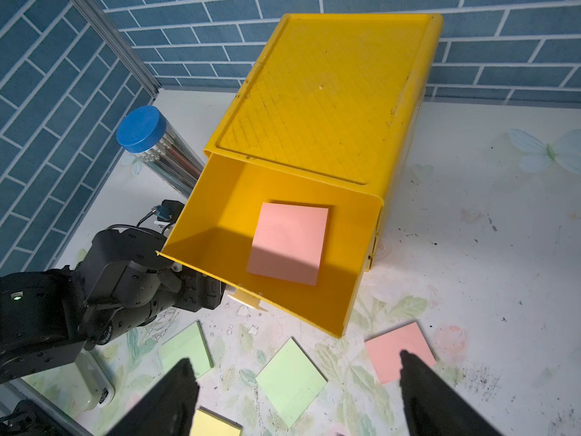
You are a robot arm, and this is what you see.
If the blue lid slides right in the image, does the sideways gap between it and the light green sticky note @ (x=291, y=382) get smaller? Yes
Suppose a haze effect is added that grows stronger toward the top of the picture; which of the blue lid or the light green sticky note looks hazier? The blue lid
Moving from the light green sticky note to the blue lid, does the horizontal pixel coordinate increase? No
